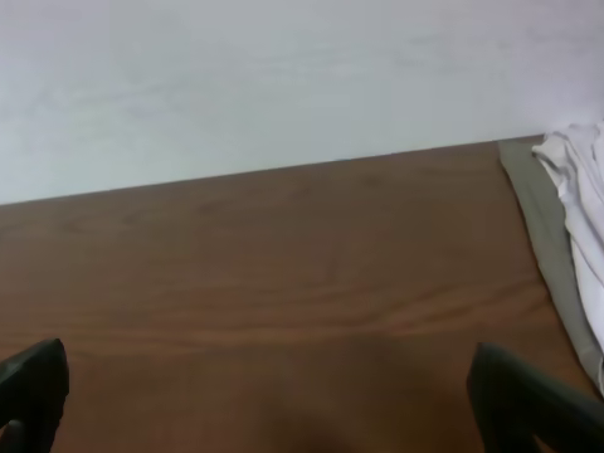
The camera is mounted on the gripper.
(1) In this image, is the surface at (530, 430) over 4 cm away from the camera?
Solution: yes
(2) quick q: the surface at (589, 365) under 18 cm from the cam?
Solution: no
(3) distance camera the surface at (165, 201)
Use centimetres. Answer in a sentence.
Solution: The distance from the camera to the surface at (165, 201) is 56.2 cm.
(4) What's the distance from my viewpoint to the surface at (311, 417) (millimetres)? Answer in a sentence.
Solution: The z-distance from the camera to the surface at (311, 417) is 266 mm.
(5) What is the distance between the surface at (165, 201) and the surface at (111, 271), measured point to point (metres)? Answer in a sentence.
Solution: A string stretched from the surface at (165, 201) to the surface at (111, 271) would measure 0.156 m.
